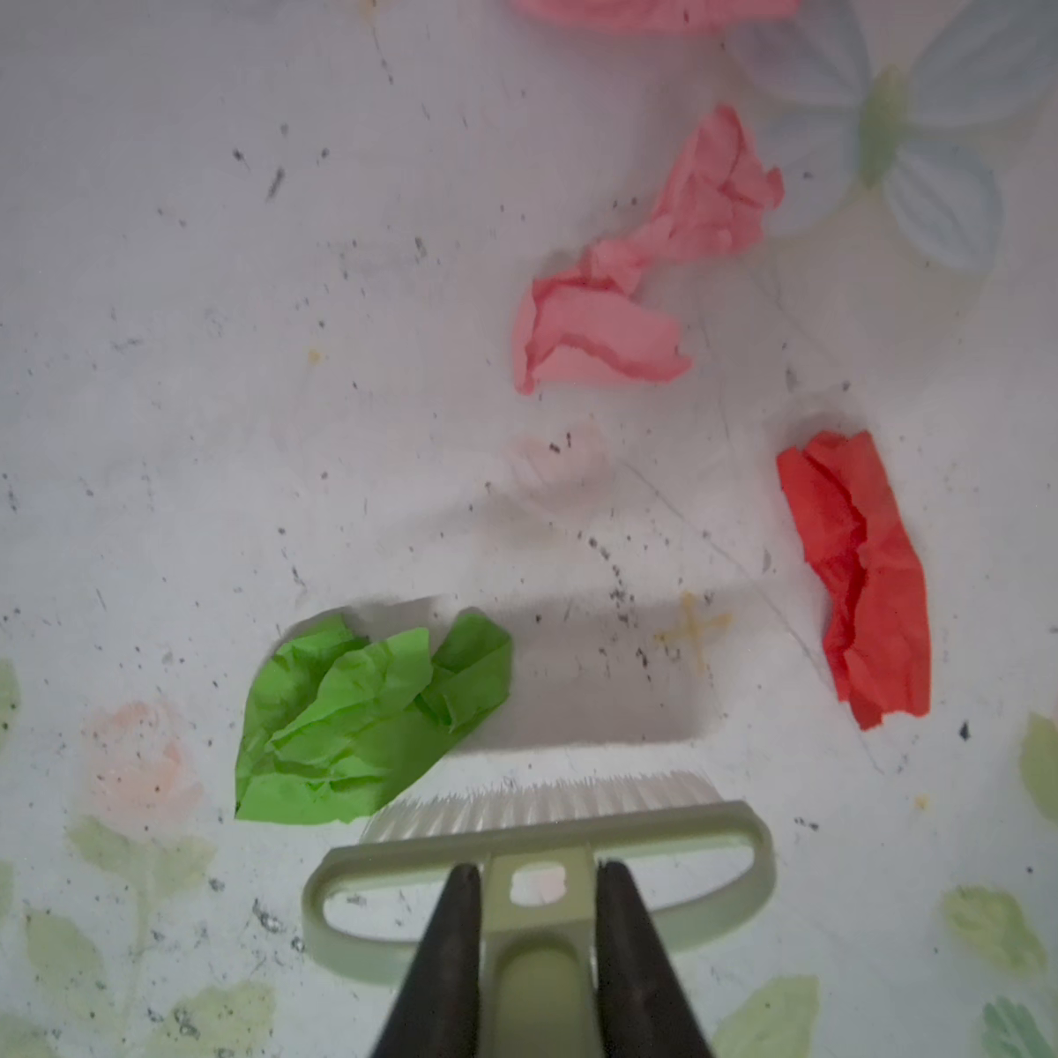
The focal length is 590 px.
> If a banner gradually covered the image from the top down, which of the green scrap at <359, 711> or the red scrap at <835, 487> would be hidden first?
the red scrap
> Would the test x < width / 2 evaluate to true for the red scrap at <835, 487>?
no
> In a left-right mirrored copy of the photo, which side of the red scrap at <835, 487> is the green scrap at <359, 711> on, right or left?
right
